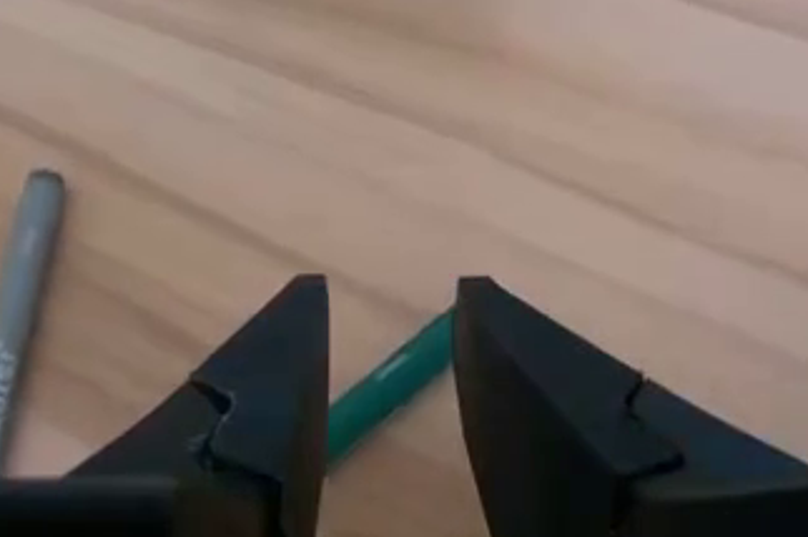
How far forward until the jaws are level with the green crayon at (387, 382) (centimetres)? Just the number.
2.7

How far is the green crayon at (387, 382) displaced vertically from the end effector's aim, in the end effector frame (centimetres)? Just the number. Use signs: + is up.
-3.1

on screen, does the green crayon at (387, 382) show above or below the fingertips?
below

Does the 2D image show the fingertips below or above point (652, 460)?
above

